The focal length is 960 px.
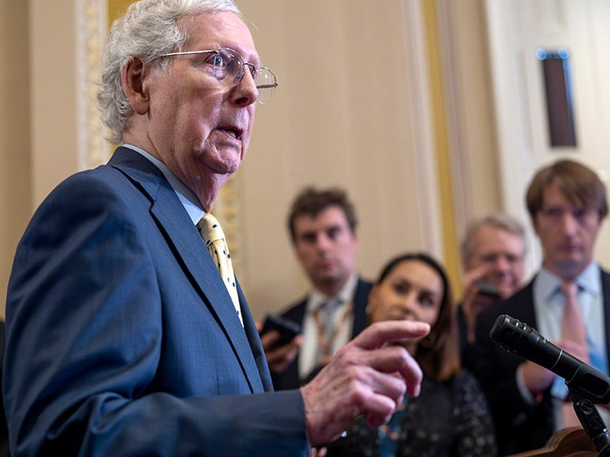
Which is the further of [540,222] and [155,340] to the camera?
[540,222]

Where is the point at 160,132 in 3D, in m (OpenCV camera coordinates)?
(-0.28, -0.19, 1.86)

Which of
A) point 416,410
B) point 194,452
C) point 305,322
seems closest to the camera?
point 194,452

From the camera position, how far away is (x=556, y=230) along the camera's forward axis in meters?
3.71

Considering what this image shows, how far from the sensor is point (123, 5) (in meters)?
4.71

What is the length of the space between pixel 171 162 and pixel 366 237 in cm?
307

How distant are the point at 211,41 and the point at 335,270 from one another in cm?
241

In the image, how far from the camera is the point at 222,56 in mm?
1893

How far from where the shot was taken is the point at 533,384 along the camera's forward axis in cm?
347

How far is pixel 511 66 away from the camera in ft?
17.0

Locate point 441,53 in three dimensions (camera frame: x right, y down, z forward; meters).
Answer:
(0.73, -0.94, 5.14)

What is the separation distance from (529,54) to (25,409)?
4659 mm

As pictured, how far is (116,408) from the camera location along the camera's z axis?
1319 millimetres

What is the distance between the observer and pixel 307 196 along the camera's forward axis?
4414 millimetres

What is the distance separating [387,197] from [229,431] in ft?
11.9

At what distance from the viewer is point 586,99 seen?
563 cm

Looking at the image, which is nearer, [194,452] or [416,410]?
[194,452]

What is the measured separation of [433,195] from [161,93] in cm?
319

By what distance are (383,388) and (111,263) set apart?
1.47 ft

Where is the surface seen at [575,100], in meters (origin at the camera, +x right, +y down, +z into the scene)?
(1.57, -0.75, 5.61)

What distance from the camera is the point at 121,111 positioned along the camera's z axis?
1959mm

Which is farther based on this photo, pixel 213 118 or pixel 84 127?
pixel 84 127

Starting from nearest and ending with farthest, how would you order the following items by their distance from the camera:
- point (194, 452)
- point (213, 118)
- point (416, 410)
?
point (194, 452) < point (213, 118) < point (416, 410)
